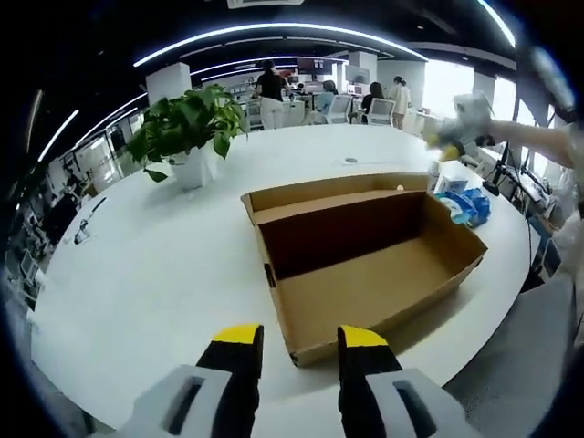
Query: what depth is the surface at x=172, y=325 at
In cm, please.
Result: 21.6 cm
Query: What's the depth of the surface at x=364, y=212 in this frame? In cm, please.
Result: 26.5 cm
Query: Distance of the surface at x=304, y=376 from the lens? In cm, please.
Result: 17.7 cm
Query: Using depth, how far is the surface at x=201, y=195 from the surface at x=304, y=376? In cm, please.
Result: 47.8 cm
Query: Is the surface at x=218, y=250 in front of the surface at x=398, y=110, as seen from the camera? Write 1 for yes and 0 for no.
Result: 1
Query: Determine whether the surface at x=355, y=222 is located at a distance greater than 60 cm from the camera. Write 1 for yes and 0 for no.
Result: 0
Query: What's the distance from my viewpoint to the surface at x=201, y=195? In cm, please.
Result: 46.1 cm
